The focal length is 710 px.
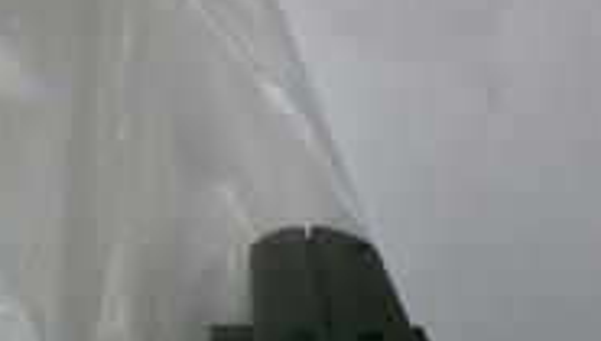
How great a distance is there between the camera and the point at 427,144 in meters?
0.146

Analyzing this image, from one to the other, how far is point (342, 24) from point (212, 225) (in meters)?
0.061

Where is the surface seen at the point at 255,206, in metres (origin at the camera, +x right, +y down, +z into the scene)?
(-0.008, 0.007, 0.125)

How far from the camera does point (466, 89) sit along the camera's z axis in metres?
0.154

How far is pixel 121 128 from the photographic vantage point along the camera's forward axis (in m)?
0.133

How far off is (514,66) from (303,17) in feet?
0.153

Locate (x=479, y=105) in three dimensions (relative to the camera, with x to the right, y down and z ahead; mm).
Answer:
(37, -13, 152)

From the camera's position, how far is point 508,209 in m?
0.140

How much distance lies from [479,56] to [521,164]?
0.027 meters

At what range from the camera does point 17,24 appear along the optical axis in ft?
0.472

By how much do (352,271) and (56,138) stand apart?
0.221 feet

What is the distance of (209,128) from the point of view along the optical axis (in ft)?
0.441

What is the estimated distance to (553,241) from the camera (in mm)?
137

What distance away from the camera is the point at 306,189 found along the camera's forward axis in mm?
125

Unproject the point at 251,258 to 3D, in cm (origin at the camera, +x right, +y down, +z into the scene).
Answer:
(-0.7, 1.3, 10.1)

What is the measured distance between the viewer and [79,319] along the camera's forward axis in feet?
0.367

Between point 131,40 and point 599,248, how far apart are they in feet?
0.329
